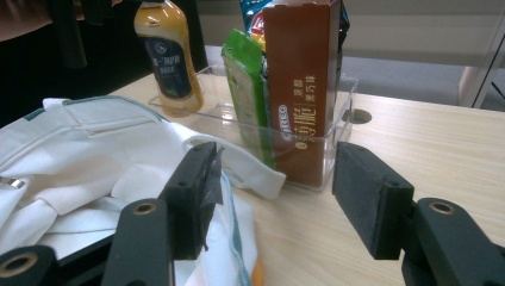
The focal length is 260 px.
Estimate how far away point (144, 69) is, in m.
1.471
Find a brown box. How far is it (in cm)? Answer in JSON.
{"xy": [300, 23], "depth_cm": 20.1}
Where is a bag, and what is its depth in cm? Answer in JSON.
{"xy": [93, 151], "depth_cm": 29.9}
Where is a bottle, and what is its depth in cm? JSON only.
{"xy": [160, 18], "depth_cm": 28.4}
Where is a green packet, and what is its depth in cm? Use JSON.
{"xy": [241, 51], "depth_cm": 27.8}
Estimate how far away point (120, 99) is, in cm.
21.0
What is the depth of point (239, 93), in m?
0.312
